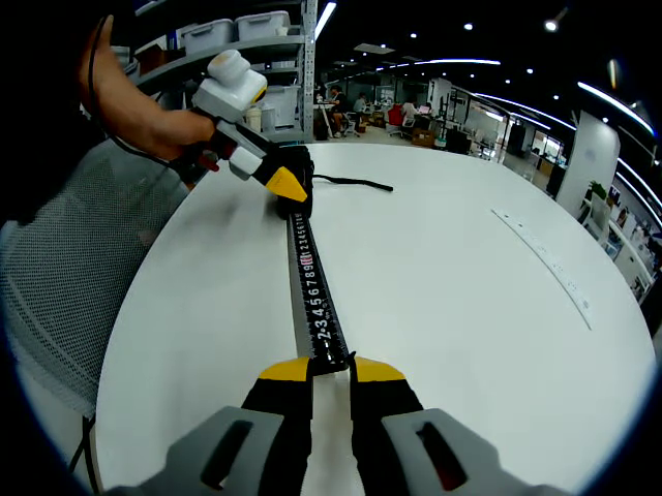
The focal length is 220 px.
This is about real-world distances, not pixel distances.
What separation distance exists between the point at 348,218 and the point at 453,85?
22.091 ft

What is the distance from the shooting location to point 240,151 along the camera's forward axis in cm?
18.7

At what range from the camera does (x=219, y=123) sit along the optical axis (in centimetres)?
17.3

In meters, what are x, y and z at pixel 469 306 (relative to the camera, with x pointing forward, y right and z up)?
(0.177, 0.129, -0.049)

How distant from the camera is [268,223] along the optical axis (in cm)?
26.8

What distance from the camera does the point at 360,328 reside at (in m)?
0.163

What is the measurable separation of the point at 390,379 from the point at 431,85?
266.51 inches

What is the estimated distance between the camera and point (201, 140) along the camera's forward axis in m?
0.177

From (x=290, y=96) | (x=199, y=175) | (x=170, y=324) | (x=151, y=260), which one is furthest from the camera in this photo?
(x=199, y=175)

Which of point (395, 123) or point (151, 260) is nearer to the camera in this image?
point (151, 260)

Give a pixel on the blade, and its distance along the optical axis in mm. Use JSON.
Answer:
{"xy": [311, 290], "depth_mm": 165}

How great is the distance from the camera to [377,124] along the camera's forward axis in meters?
4.895

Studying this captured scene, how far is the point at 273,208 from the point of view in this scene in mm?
299

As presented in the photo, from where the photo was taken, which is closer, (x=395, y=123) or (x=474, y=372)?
(x=474, y=372)

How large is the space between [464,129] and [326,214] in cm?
600.8

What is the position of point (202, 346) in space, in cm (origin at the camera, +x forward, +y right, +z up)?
(14.0, -10.4, -7.3)

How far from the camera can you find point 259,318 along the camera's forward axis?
16.6 centimetres

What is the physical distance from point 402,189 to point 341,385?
1.101ft
